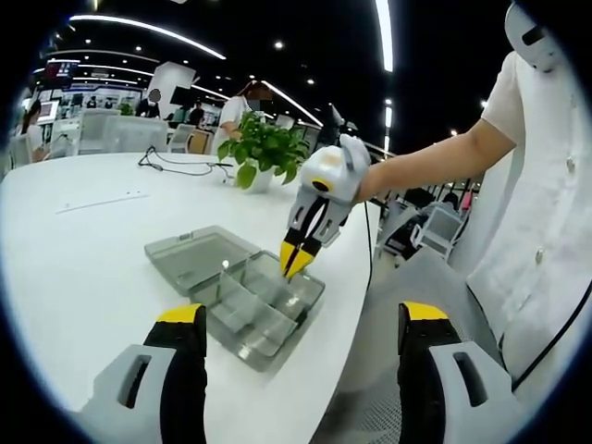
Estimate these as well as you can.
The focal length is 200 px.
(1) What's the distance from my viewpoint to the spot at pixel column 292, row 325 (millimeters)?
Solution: Along the camera's viewing axis, the spot at pixel column 292, row 325 is 189 mm out.
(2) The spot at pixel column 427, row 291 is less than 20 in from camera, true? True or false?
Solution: true
